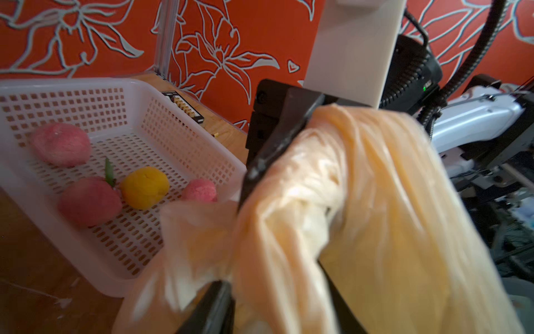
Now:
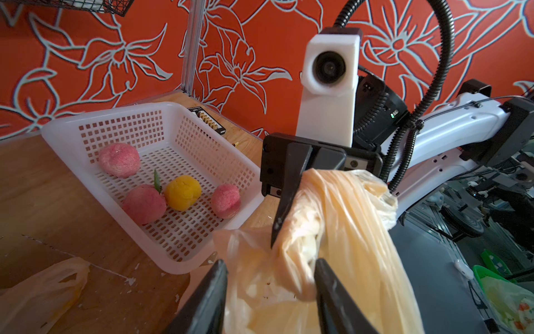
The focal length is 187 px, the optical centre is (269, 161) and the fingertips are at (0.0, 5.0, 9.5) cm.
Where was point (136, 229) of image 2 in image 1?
[67, 235]
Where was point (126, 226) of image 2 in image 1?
[52, 230]
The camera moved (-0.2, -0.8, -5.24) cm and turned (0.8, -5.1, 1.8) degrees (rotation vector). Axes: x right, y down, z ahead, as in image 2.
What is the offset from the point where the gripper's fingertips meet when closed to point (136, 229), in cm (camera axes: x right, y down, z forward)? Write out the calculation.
In image 1: (67, 235)
Lens distortion: small
Corrected for the turn = (67, 235) rotated by (-0.8, 5.1, -1.8) degrees = (101, 237)
Parallax in x = 101 - 136 = -35 px
Pixels from centre = 101 - 269 = -168 px
Depth = (focal length × move right - pixels from centre × move ahead) / parallax = (187 × (-0.2) - (-168) × (-5.24)) / (-35) = (-37.4 - 880.32) / (-35) = -917.72 / (-35) = 26.2 cm
Right of the camera ≈ -18.7 cm
Down from the camera ≈ 8.9 cm
From the fingertips = (right, down, depth) - fingertips = (-18.7, 8.9, 26.2) - (0.0, 5.0, 9.5) = (-18.7, 3.9, 16.7) cm
Is that point where the fingertips would close? no
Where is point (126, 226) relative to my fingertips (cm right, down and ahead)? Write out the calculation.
In image 1: (52, 230)
Lens distortion: small
Corrected for the turn = (52, 230) rotated by (-0.8, 5.1, -1.8) degrees = (89, 233)
Parallax in x = 89 - 126 = -37 px
Pixels from centre = 89 - 269 = -180 px
Depth = (focal length × move right - pixels from centre × move ahead) / parallax = (187 × (-0.2) - (-180) × (-5.24)) / (-37) = (-37.4 - 943.2) / (-37) = -980.6 / (-37) = 26.5 cm
Right of the camera ≈ -20.3 cm
Down from the camera ≈ 8.6 cm
From the fingertips = (right, down, depth) - fingertips = (-20.3, 8.6, 26.5) - (0.0, 5.0, 9.5) = (-20.3, 3.6, 17.0) cm
Is that point where the fingertips would close? no
